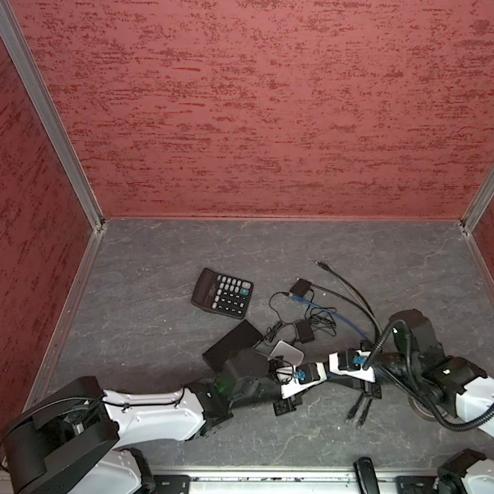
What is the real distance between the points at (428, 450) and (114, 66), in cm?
109.4
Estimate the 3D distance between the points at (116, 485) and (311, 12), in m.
0.94
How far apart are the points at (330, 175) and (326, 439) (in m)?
0.70
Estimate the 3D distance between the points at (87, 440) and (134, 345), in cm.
54.1
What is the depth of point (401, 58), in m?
0.89
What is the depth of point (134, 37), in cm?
84.5
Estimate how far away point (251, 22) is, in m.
0.82
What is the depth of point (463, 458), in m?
0.68
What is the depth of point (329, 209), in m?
1.26
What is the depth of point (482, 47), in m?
0.87
